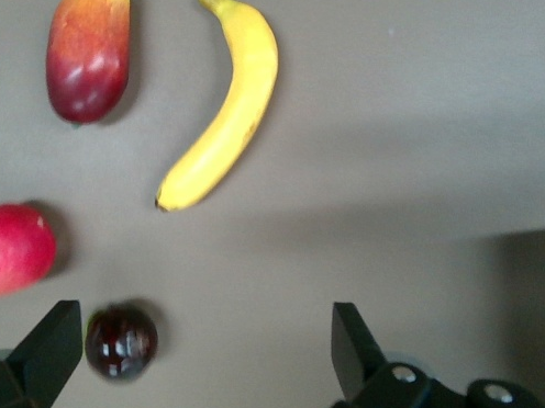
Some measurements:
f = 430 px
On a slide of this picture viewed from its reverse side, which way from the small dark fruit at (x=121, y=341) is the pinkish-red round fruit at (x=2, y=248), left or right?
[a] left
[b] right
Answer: b
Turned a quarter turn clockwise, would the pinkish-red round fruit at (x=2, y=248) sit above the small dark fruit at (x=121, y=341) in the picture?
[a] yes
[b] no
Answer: a
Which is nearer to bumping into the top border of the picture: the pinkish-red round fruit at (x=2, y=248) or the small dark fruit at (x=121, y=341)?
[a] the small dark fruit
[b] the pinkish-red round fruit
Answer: b
